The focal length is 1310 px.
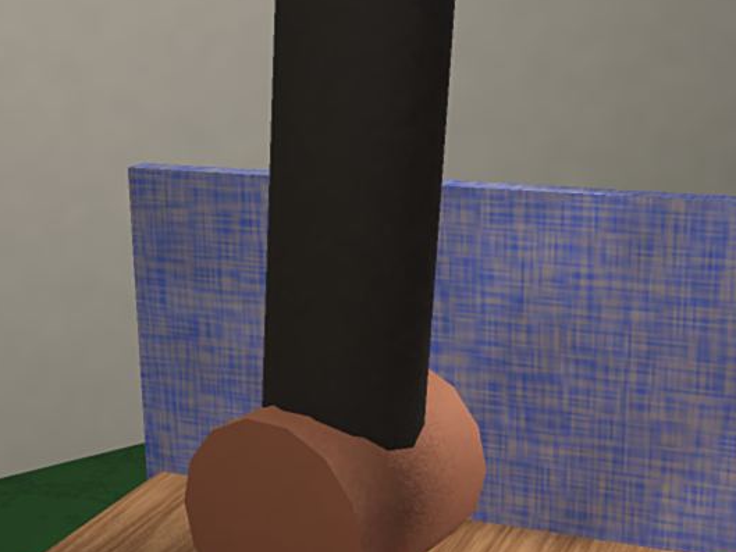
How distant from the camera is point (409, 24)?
17.37 inches

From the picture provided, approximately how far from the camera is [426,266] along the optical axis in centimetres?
47.8

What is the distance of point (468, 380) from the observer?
86.9cm

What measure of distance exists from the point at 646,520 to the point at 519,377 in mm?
122

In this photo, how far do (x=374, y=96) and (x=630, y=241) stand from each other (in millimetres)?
396

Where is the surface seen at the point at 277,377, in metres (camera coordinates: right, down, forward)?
(-0.034, 0.038, 0.488)

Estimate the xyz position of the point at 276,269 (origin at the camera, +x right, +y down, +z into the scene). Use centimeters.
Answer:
(-3.4, -0.3, 47.9)

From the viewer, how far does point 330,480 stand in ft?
1.522

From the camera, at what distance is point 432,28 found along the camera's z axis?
0.448 meters

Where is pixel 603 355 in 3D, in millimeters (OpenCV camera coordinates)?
(149, 50, 829)

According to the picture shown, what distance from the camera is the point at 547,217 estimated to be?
82.2cm

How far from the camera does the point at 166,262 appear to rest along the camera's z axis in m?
0.939

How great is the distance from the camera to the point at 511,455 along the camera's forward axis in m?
0.870

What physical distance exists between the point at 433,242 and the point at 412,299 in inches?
0.91

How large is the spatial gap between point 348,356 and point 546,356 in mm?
393

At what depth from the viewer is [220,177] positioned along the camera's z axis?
905mm
